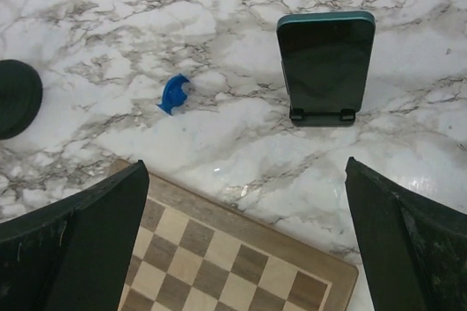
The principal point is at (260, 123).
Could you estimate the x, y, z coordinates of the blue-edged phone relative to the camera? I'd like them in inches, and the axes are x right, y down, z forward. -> 2.0, -2.3, 10.5
